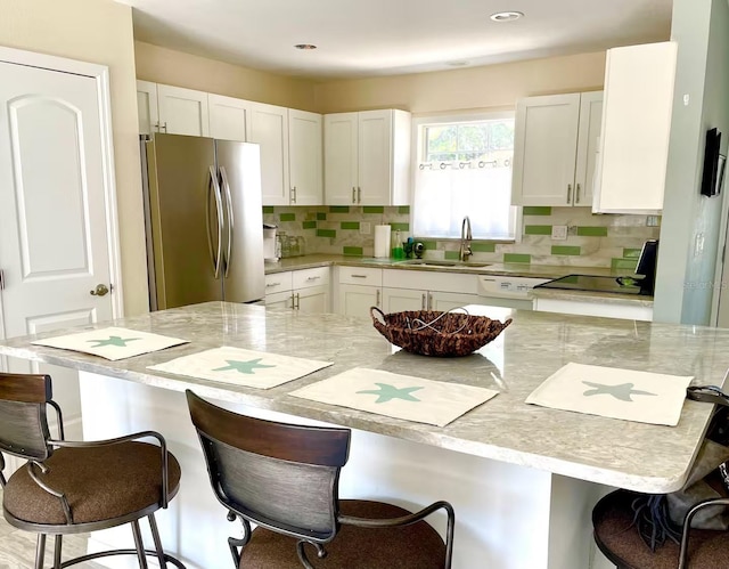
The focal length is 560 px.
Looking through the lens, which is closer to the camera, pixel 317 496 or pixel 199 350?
pixel 317 496

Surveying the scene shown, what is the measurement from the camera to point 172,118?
3756 mm

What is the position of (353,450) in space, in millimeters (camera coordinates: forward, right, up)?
(1526, -29, -450)

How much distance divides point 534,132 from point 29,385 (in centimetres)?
370

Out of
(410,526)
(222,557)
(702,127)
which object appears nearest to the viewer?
(410,526)

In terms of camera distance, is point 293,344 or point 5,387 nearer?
point 5,387

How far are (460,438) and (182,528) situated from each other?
4.36 feet

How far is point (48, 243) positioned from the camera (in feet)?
9.52

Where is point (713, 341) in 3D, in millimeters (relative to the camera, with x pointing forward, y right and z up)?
(1841, 1139, -186)

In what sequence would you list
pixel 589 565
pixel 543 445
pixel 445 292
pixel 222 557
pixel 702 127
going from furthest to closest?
pixel 445 292 → pixel 702 127 → pixel 222 557 → pixel 589 565 → pixel 543 445

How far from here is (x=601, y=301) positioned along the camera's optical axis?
3.03 meters

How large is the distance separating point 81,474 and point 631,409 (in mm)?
1394

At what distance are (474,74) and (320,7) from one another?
188cm

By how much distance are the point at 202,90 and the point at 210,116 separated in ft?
1.47

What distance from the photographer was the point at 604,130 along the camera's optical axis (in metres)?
2.51

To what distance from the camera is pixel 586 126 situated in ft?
12.9

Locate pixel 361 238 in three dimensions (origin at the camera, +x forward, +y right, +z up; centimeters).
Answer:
(532, -3, 43)

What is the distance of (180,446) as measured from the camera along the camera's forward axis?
1.87 meters

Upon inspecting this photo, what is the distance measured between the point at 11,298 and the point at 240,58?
251 cm

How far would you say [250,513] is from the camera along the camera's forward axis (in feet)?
3.67

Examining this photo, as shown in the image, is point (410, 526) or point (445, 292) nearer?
point (410, 526)

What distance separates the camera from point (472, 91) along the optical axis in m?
4.65

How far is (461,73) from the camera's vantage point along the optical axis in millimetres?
4672
